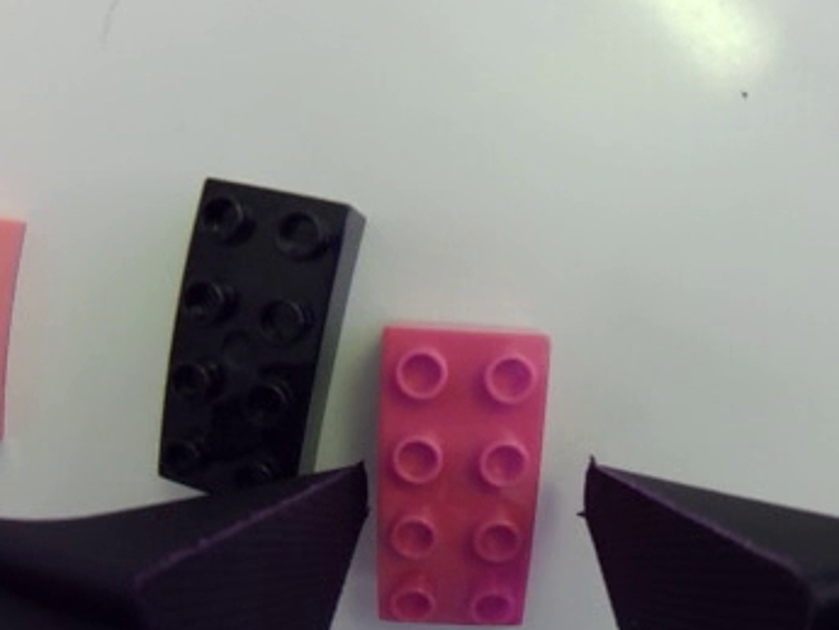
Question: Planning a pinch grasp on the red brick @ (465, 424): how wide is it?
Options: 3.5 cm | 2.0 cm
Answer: 3.5 cm

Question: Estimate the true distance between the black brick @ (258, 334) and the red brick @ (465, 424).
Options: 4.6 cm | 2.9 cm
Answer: 4.6 cm

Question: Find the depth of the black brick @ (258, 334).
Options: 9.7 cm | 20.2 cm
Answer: 9.7 cm

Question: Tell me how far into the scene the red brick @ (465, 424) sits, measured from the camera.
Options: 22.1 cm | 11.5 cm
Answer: 11.5 cm

